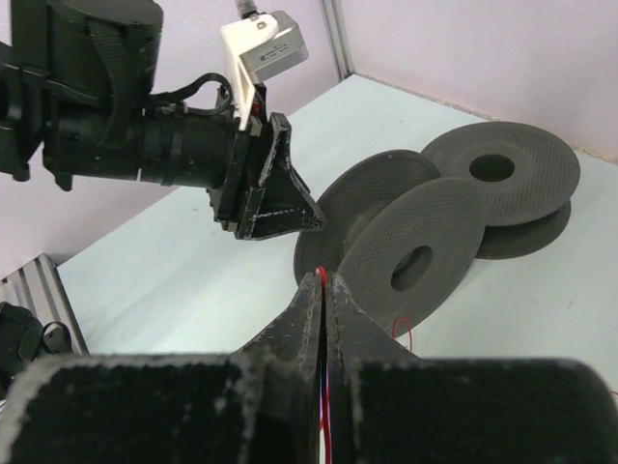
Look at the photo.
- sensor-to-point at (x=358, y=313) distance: 10 centimetres
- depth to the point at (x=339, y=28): 89 centimetres
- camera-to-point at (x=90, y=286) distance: 68 centimetres
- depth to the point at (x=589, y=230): 50 centimetres
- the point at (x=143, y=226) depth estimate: 74 centimetres
